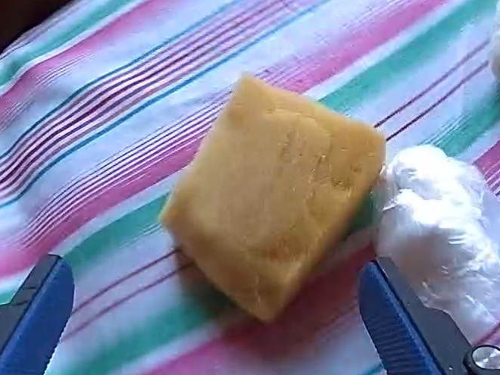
**Question:** How far away from the viewer does the sponge near (282, 171) sit?
[A] 10 centimetres [B] 15 centimetres
**Answer:** B

**Question:** I'm about to grab the sponge near (282, 171). How wide is it?
[A] 3 centimetres [B] 11 centimetres [C] 22 centimetres [D] 6 centimetres
**Answer:** D

